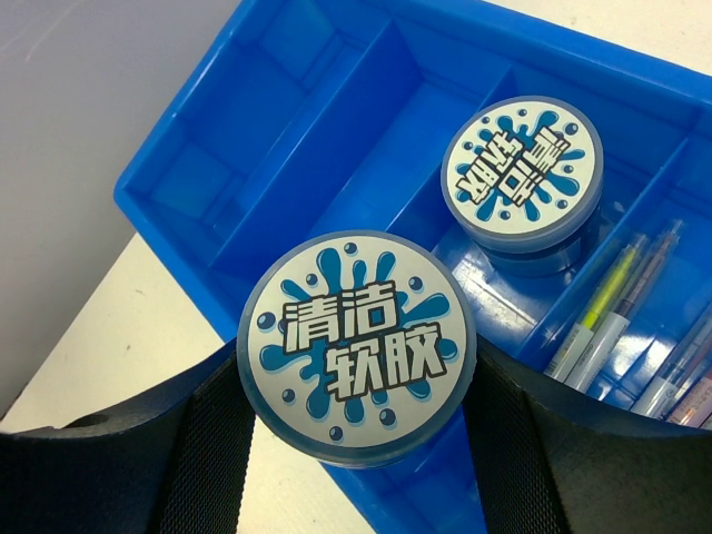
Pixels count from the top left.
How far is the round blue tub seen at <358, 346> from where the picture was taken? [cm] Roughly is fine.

10 cm.

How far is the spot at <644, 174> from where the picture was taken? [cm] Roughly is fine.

20 cm.

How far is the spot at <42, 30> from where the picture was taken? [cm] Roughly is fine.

31 cm.

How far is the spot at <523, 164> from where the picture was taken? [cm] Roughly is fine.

18 cm.

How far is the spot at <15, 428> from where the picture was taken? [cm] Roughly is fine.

41 cm.

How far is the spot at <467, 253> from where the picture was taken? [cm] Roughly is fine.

25 cm.

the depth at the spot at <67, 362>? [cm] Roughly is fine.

40 cm.

